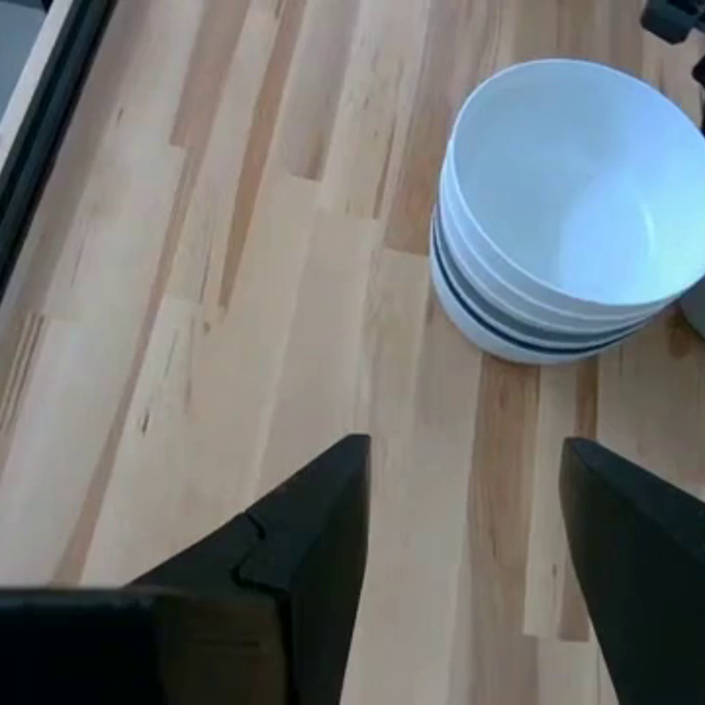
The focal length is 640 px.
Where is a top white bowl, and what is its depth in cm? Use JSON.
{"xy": [586, 177], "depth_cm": 38.1}
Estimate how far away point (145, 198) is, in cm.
44.9
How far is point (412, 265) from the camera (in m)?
0.468
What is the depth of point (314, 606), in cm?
6.6
